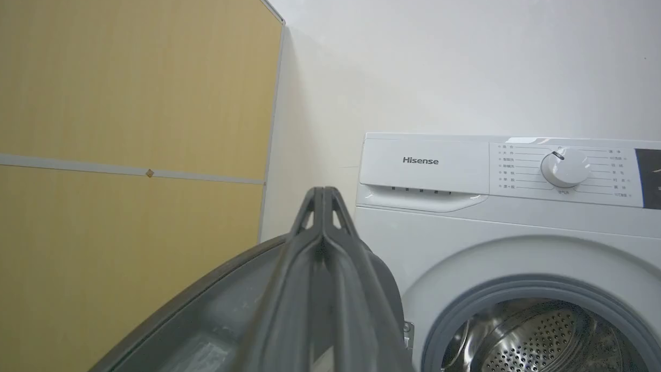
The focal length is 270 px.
How much distance separates the camera from the spot at 165,133?
A. 68.8 cm B. 35.5 cm C. 133.2 cm D. 257.9 cm
A

Are the camera and the spot at 428,147 separated by more than 80 cm?
A. Yes B. No
B

Please tell me the depth of the spot at 85,127 as seen from the camera.
A. 31.8 cm B. 52.7 cm C. 19.2 cm D. 11.6 cm
B

depth of the spot at 317,138
A. 63.9 cm B. 105.8 cm
B

If you stretched a string from the spot at 85,127 straight to the spot at 184,210, how long would it be?
A. 31.9 cm B. 21.3 cm C. 9.5 cm D. 14.2 cm
A

Compare the spot at 184,210 with the spot at 351,66: which one is closer to the camera?
A. the spot at 184,210 B. the spot at 351,66
A

Could you work out the distance between the spot at 428,147 and the spot at 351,66?
A. 33.7 cm B. 149.9 cm C. 71.1 cm
C

